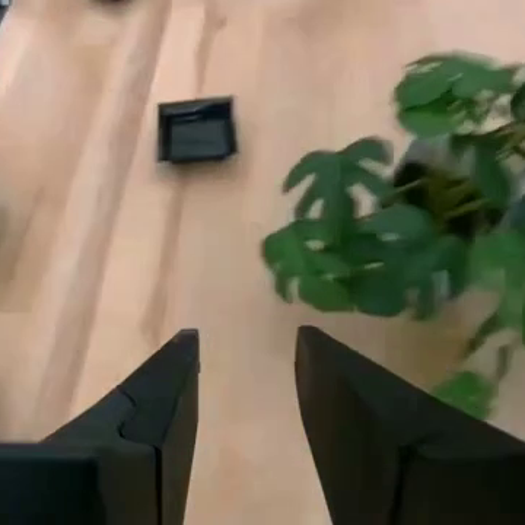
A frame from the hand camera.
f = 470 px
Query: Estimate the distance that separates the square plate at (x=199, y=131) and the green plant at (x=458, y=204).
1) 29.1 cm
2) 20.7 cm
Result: 2
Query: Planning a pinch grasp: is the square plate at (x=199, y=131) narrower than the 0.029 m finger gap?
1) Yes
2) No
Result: 2
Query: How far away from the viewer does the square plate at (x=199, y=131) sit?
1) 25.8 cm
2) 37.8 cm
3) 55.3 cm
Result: 2
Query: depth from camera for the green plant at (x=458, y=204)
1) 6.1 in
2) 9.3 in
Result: 2
